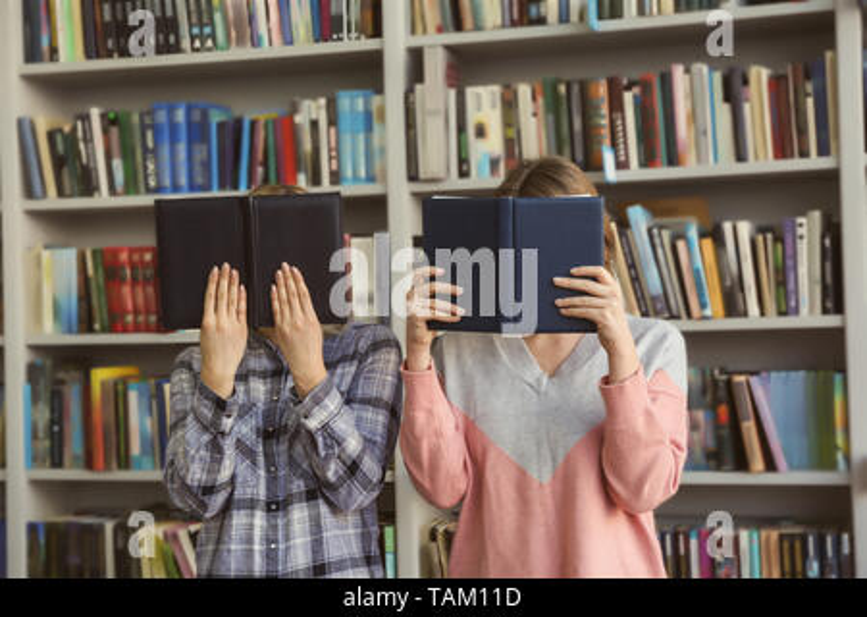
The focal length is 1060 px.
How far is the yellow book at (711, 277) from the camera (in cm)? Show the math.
Endpoints: (706, 236), (719, 318)
Actual span: about 17.9 cm
Span in pixels = sqrt((719 - 706)^2 + (318 - 236)^2) = 83 px
Distance from the camera = focal length * actual span / span in pixels = 1060 * 17.9 / 83 = 228.6 cm
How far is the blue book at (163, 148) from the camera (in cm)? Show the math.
Endpoints: (160, 103), (164, 193)
Actual span: about 21.9 cm
Span in pixels = sqrt((164 - 160)^2 + (193 - 103)^2) = 90 px
Distance from the camera = focal length * actual span / span in pixels = 1060 * 21.9 / 90 = 257.9 cm
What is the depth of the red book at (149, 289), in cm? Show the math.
Endpoints: (147, 246), (152, 332)
Actual span: about 20.7 cm
Span in pixels = sqrt((152 - 147)^2 + (332 - 246)^2) = 86 px
Distance from the camera = focal length * actual span / span in pixels = 1060 * 20.7 / 86 = 255.1 cm
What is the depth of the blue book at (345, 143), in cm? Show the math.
Endpoints: (343, 90), (345, 185)
Actual span: about 21.8 cm
Span in pixels = sqrt((345 - 343)^2 + (185 - 90)^2) = 95 px
Distance from the camera = focal length * actual span / span in pixels = 1060 * 21.8 / 95 = 243.2 cm
